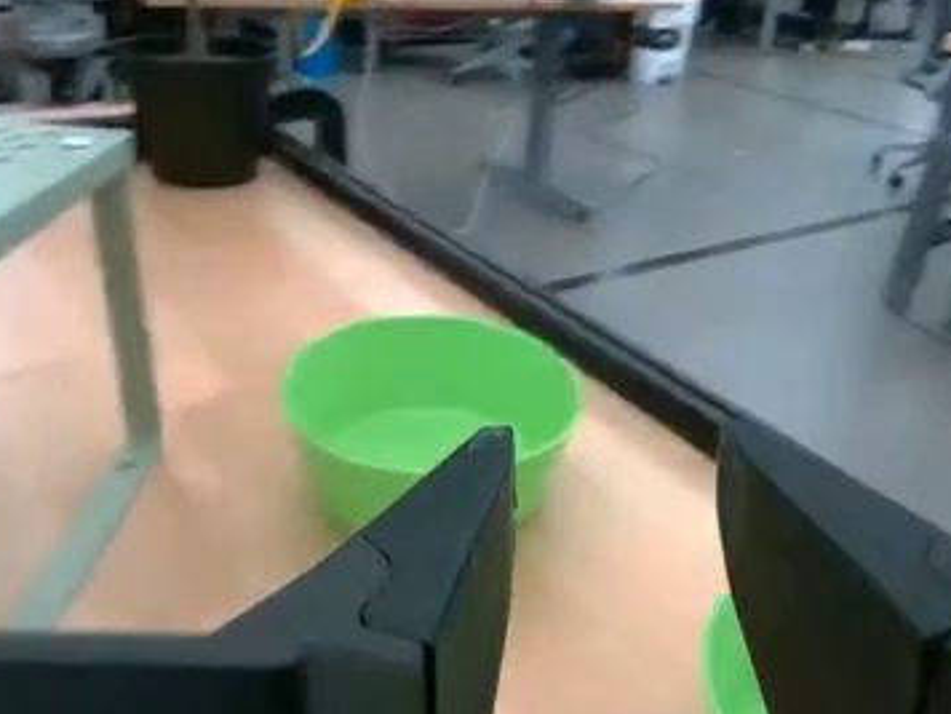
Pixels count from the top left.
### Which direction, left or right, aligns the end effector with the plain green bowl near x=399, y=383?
Left.

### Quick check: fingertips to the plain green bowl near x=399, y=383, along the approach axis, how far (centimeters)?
26.8 cm.

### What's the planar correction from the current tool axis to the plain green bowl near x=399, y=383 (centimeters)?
7.0 cm to the left / 11.8 cm down.

